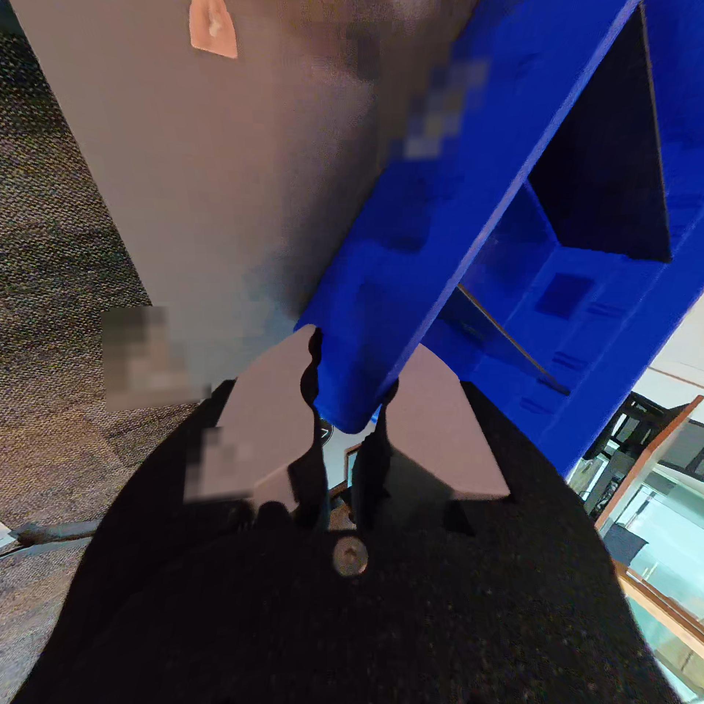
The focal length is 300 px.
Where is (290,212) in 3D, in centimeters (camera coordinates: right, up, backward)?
(-3.2, 7.2, -15.2)

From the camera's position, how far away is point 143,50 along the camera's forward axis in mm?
103

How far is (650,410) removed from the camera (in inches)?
84.31

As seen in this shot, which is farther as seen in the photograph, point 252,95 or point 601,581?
point 252,95

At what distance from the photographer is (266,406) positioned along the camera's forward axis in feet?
0.273

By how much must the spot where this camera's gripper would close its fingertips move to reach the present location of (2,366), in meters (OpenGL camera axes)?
(-0.757, -0.041, -0.498)

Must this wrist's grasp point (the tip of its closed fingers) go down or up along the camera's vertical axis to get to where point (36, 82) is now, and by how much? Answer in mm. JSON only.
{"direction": "up", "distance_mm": 457}

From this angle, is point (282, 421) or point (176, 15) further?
point (176, 15)

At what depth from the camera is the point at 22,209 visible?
56.4 centimetres

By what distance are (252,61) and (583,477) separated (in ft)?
18.617

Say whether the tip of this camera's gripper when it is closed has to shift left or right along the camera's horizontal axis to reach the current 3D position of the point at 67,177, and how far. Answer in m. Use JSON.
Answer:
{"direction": "left", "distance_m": 0.556}

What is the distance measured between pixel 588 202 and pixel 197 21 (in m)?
0.243

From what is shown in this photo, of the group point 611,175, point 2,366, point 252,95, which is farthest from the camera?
point 2,366

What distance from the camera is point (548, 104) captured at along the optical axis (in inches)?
3.49

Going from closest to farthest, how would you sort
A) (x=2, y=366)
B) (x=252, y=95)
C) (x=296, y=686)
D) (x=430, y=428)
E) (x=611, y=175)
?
1. (x=296, y=686)
2. (x=430, y=428)
3. (x=252, y=95)
4. (x=611, y=175)
5. (x=2, y=366)

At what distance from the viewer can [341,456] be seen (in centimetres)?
26.4

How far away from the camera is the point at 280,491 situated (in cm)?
6.7

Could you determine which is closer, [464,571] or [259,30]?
[464,571]

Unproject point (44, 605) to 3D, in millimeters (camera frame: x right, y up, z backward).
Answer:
(-964, -793, -925)

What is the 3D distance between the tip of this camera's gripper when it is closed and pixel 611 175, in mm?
187

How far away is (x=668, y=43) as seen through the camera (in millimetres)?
189

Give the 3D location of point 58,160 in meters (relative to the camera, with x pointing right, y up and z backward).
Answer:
(-0.560, 0.365, -0.563)

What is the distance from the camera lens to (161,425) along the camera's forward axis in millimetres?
883

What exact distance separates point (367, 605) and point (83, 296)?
88.5cm

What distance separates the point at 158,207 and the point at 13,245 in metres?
0.754

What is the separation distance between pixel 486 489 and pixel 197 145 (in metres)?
0.158

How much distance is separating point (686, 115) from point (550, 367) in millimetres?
205
